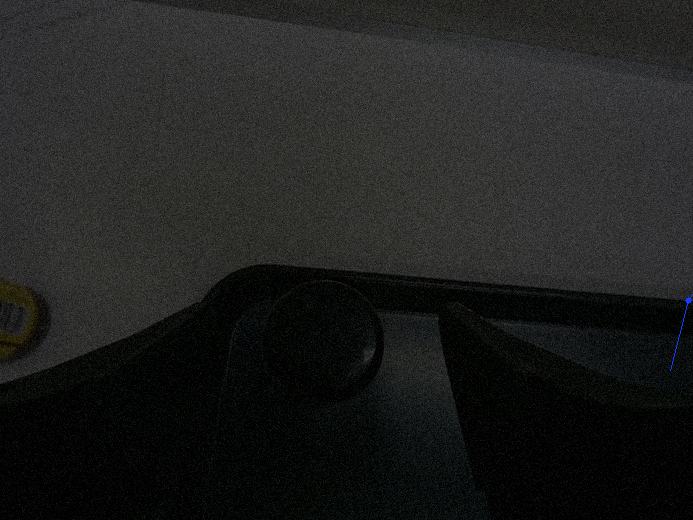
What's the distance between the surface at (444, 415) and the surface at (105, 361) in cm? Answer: 19.2
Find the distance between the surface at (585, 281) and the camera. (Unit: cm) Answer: 26.2
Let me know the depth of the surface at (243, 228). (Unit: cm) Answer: 26.1
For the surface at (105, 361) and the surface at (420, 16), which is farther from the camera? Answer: surface at (420, 16)
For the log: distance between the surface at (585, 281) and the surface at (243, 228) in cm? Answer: 21.6
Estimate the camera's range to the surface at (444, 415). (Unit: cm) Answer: 23.5
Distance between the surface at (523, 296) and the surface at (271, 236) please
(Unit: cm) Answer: 15.1
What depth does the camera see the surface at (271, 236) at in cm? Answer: 26.0
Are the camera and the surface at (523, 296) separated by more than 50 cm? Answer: Nope
